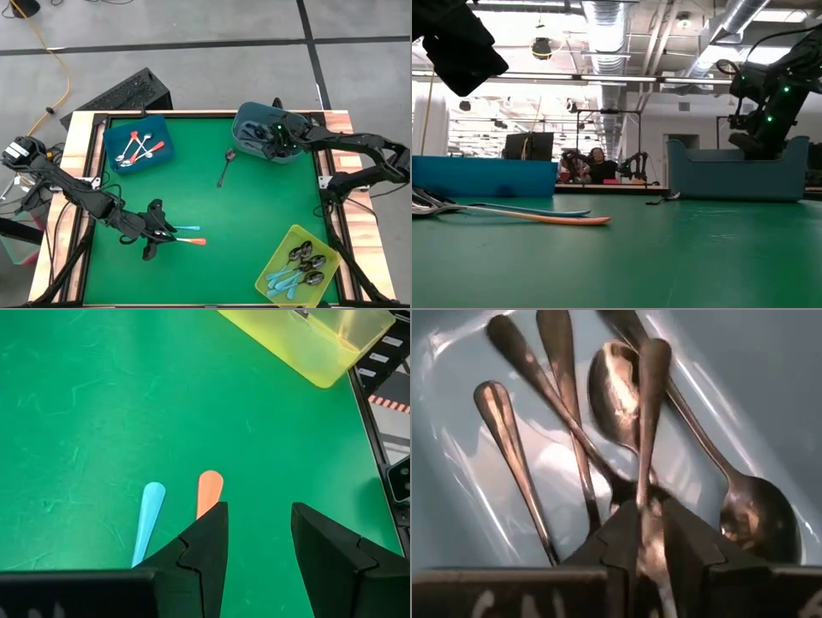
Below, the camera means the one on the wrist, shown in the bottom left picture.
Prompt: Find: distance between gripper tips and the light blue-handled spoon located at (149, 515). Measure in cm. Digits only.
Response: 13.6

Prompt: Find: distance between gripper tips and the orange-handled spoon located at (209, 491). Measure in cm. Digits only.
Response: 14.1

